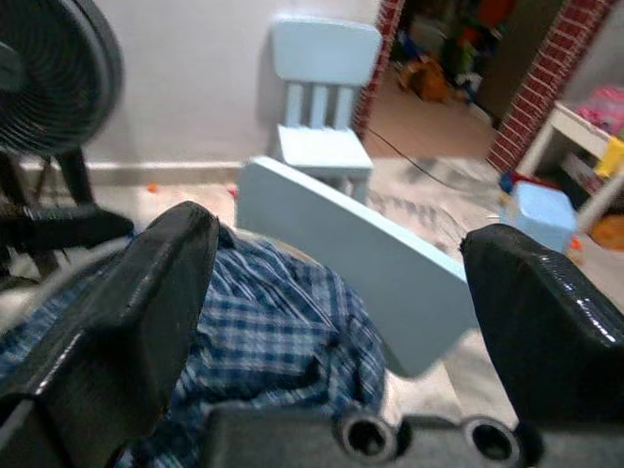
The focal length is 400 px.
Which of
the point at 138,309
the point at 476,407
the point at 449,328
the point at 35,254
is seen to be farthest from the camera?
the point at 476,407

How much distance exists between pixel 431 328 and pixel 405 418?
431mm

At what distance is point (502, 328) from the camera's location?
84 mm

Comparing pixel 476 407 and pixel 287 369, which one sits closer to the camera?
pixel 287 369

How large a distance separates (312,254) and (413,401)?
0.594 meters

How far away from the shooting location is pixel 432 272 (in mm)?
435

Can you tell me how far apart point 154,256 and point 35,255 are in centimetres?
27.0

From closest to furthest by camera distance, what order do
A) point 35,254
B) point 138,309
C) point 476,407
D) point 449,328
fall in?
point 138,309, point 35,254, point 449,328, point 476,407

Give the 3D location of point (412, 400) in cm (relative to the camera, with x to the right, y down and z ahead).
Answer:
(23.6, 40.0, 92.8)

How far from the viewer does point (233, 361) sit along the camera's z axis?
0.288m

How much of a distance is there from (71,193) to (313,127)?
0.785 metres

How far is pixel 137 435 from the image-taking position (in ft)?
0.230

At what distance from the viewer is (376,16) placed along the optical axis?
1.218 m

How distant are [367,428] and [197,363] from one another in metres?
0.251

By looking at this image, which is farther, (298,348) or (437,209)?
(437,209)

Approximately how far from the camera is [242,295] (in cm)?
35.1

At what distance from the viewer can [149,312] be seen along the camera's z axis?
63mm

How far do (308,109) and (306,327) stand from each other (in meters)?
1.098

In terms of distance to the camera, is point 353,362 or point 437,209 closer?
point 353,362

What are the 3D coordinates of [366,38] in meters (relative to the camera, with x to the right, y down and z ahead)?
(0.163, -0.584, 1.201)

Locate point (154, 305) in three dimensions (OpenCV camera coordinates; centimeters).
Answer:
(-2.6, 1.2, 6.4)

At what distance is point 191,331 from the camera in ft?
0.279

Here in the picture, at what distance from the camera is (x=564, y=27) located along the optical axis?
1488 millimetres
